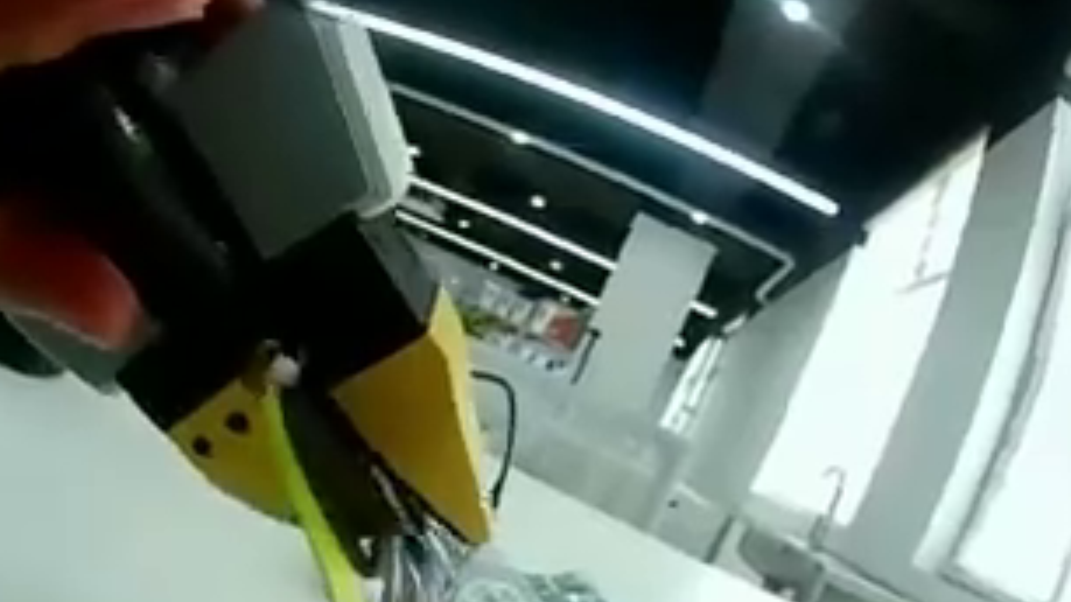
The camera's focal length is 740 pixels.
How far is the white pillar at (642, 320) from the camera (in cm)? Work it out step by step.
True size ≈ 63.1 cm
Edge pixels: (598, 302), (676, 334)
Size in the image = √((676 - 598)² + (334 - 302)²) = 84 px
Distance = focal length × true size / size in the image = 740 × 63.1 / 84 = 555.9 cm
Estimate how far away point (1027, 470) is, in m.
1.558
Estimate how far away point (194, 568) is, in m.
0.285
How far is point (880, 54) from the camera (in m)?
2.592
